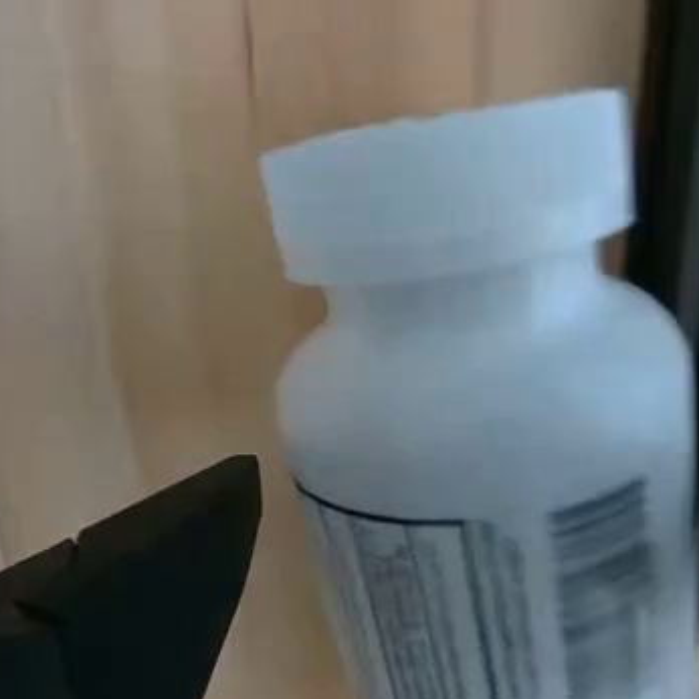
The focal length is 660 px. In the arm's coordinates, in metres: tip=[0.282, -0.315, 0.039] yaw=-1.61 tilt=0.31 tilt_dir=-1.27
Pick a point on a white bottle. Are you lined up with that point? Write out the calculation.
White bottle: at (485, 394)
Going straight down, the gripper lands at: (493, 480)
Error right in the image ≈ -0.008 m
Error up in the image ≈ 0.020 m
Image right, in the arm's axes = (cos(yaw), sin(yaw)) = (cos(-1.61), sin(-1.61)) = (-0.039, -0.999)
Image up, in the arm's axes = (-sin(yaw), cos(yaw)) = (0.999, -0.039)
Move = error right × image right + error up × image up = -0.008 × (-0.039, -0.999) + 0.020 × (0.999, -0.039) = (0.020, 0.007) m
Target = tip + move = (0.282, -0.315) + (0.020, 0.007) = (0.302, -0.308) m
Length of the move = √(0.020² + 0.007²) = 0.021 m
Lined up (within 0.02 m)? 0.021 ≥ 0.02, so no
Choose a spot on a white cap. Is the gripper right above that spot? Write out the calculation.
White cap: at (467, 190)
Going straight down, the gripper lands at: (493, 480)
Error right in the image ≈ -0.010 m
Error up in the image ≈ 0.047 m
Image right, in the arm's axes = (cos(yaw), sin(yaw)) = (cos(-1.61), sin(-1.61)) = (-0.039, -0.999)
Image up, in the arm's axes = (-sin(yaw), cos(yaw)) = (0.999, -0.039)
Move = error right × image right + error up × image up = -0.010 × (-0.039, -0.999) + 0.047 × (0.999, -0.039) = (0.047, 0.008) m
Target = tip + move = (0.282, -0.315) + (0.047, 0.008) = (0.329, -0.307) m
Length of the move = √(0.047² + 0.008²) = 0.048 m
Lined up (within 0.02 m)? 0.048 ≥ 0.02, so no
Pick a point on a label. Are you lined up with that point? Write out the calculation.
Label: at (489, 613)
Going straight down, the gripper lands at: (493, 480)
Error right in the image ≈ -0.007 m
Error up in the image ≈ -0.012 m
Image right, in the arm's axes = (cos(yaw), sin(yaw)) = (cos(-1.61), sin(-1.61)) = (-0.039, -0.999)
Image up, in the arm's axes = (-sin(yaw), cos(yaw)) = (0.999, -0.039)
Move = error right × image right + error up × image up = -0.007 × (-0.039, -0.999) + (-0.012) × (0.999, -0.039) = (-0.012, 0.007) m
Target = tip + move = (0.282, -0.315) + (-0.012, 0.007) = (0.270, -0.308) m
Length of the move = √((-0.012)² + 0.007²) = 0.014 m
Lined up (within 0.02 m)? 0.014 < 0.02, so yes
